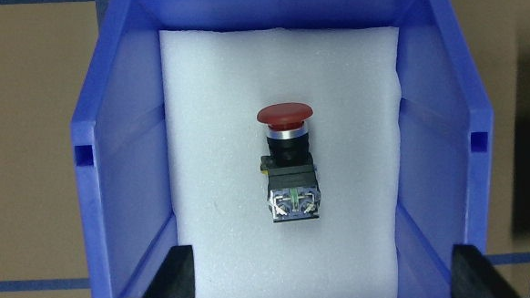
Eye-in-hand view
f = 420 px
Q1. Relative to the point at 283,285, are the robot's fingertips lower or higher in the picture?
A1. higher

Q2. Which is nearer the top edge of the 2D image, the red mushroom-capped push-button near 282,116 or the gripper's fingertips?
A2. the red mushroom-capped push-button near 282,116

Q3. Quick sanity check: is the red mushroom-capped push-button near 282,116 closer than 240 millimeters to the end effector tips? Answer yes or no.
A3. yes

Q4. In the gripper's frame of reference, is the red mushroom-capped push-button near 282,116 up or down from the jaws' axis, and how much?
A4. 35 millimeters up

